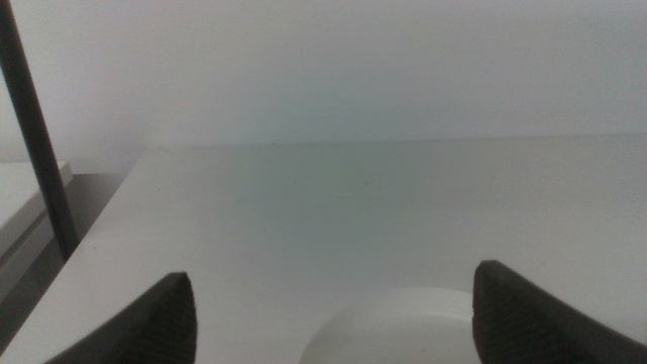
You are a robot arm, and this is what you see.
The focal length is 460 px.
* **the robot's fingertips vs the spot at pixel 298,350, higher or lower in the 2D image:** Higher
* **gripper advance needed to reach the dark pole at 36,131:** 31 centimetres
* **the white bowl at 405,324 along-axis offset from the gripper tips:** 19 centimetres
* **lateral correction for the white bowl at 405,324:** Right
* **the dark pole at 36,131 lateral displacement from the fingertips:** 26 centimetres left
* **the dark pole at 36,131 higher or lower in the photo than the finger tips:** Higher
